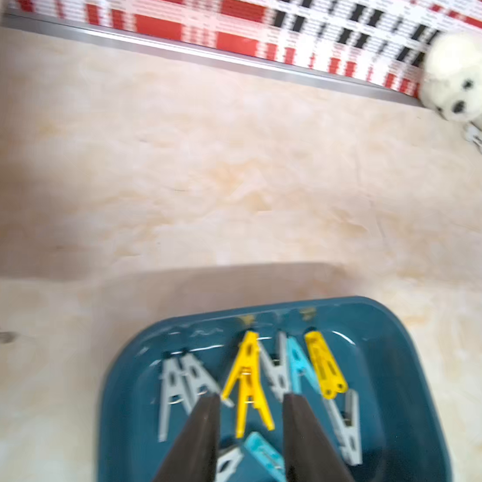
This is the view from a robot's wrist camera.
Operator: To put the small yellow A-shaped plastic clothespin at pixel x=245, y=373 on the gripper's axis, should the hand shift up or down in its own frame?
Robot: down
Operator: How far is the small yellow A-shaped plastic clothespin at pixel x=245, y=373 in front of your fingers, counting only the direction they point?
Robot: 4.5 inches
